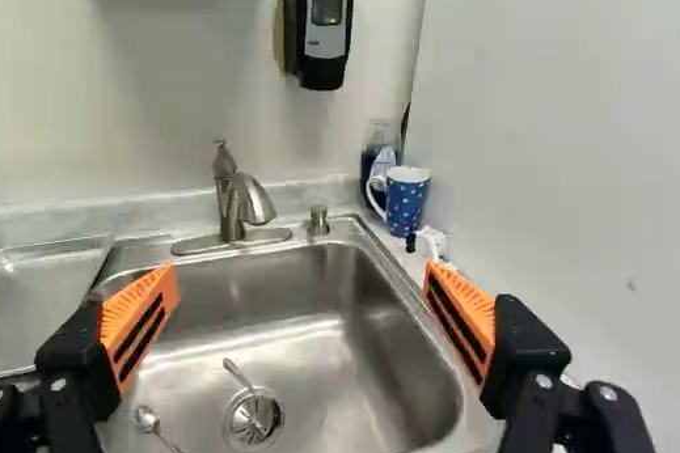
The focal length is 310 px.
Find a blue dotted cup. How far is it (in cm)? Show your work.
Pixel: (406, 182)
Edges: (389, 229), (400, 166)
Apparent span = √((400 - 389)² + (229 - 166)²) = 64 px
Physical span ≈ 14.1 cm
Depth = focal length × physical span / apparent span = 310 × 14.1 / 64 = 68.3 cm
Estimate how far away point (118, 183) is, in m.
0.68
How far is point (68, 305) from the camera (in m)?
0.52
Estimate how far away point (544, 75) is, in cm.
39.4
